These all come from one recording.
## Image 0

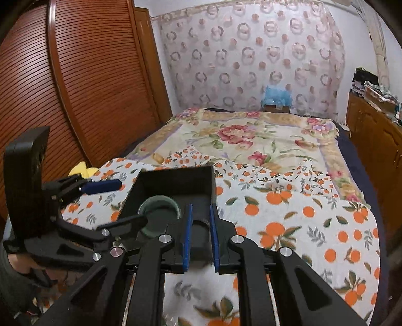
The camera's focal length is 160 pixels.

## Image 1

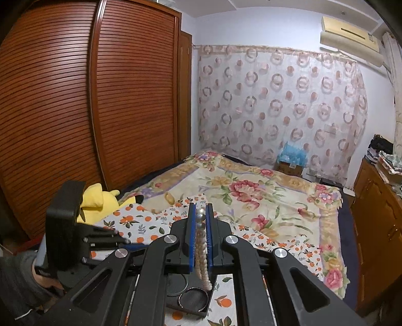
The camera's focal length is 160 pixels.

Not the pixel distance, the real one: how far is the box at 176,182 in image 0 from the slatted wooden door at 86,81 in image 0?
0.915 m

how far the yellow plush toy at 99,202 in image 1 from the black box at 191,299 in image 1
0.597 m

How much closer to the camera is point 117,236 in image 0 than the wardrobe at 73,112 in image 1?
0.505 m

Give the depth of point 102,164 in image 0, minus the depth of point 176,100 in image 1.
-0.370 m

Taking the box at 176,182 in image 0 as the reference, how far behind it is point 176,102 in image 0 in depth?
1.973 m

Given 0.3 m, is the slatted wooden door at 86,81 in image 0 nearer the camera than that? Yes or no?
no

